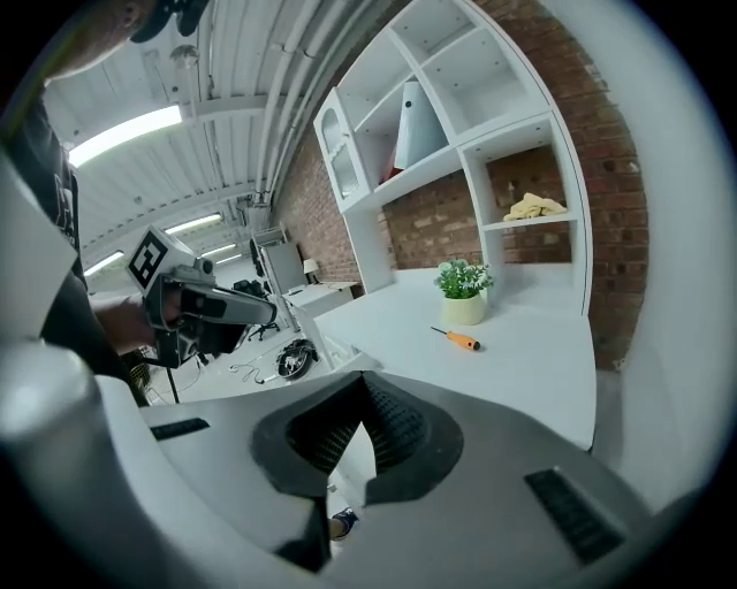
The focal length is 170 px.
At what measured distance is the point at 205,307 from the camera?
145mm

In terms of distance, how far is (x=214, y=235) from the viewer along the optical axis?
3.55m

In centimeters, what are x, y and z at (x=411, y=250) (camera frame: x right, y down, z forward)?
(29.5, -24.4, 105.4)

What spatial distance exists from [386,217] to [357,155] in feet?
1.60

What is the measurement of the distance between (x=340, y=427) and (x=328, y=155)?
1.14 meters

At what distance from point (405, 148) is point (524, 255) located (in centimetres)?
63.2

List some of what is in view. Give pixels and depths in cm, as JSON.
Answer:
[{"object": "screwdriver", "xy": [457, 338], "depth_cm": 38.9}]

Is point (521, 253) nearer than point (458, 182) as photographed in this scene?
Yes

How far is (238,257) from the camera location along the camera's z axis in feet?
13.46

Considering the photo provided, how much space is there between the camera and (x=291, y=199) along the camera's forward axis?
2378mm

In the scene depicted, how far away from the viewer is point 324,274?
2.35 meters

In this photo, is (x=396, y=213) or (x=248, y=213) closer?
(x=396, y=213)

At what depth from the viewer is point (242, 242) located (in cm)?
409.9

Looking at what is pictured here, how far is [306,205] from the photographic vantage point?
2.04m

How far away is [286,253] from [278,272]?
1.084ft

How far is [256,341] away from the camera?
2867mm

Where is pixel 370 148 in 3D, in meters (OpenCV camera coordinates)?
(0.028, -0.673, 0.703)
